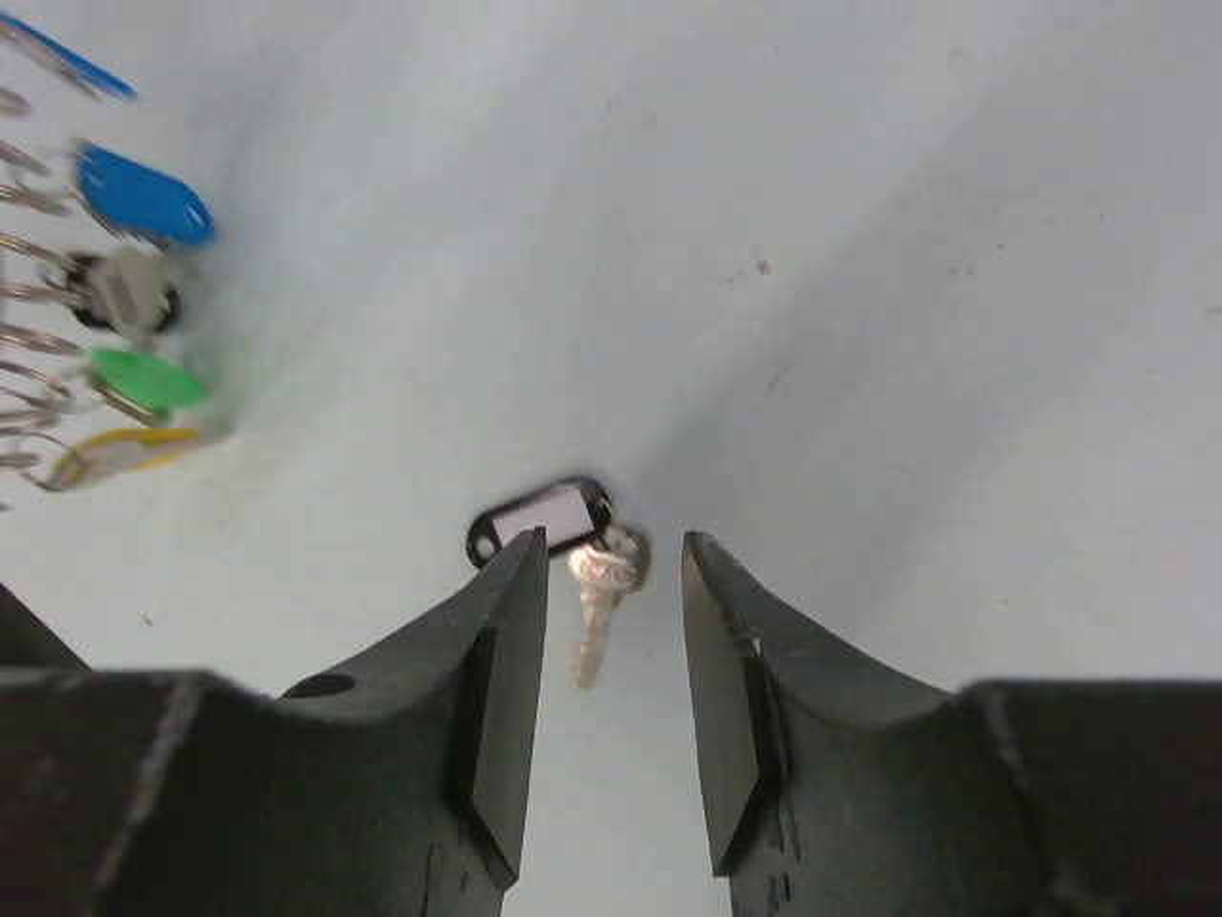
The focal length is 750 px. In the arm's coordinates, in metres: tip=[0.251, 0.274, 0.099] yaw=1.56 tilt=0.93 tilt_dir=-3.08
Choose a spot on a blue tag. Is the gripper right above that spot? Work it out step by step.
Blue tag: at (128, 195)
Going straight down, the gripper lands at: (645, 525)
Offset right in the image ≈ -0.146 m
Offset up in the image ≈ 0.096 m
Image right, in the arm's axes = (cos(yaw), sin(yaw)) = (cos(1.56), sin(1.56)) = (0.011, 1.000)
Image up, in the arm's axes = (-sin(yaw), cos(yaw)) = (-1.000, 0.011)
Move = offset right × image right + offset up × image up = -0.146 × (0.011, 1.000) + 0.096 × (-1.000, 0.011) = (-0.098, -0.145) m
New position = tip + move = (0.251, 0.274) + (-0.098, -0.145) = (0.153, 0.129) m
Length of the move = √((-0.098)² + (-0.145)²) = 0.175 m
Lined up (within 0.02 m)? 0.175 ≥ 0.02, so no
